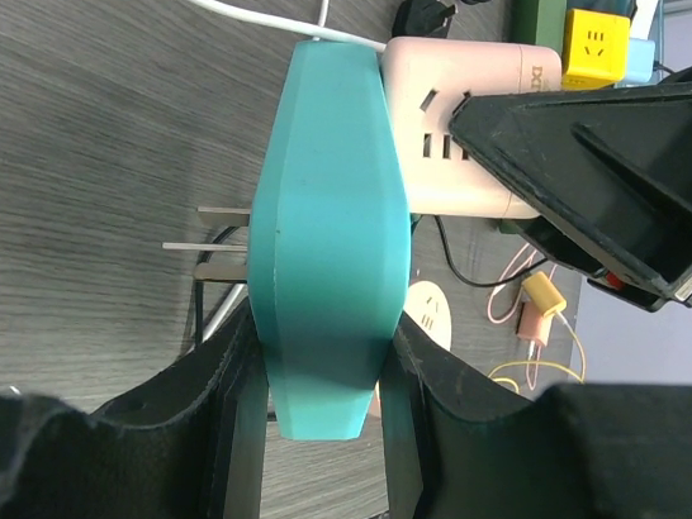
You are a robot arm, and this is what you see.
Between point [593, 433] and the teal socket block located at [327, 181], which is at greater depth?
teal socket block located at [327, 181]
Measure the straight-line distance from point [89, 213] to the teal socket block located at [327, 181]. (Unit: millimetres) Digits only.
135
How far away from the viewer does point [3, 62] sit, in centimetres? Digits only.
16.4
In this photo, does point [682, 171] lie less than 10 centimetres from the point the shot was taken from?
No
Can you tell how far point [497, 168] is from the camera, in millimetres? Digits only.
151
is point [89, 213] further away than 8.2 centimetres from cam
Yes
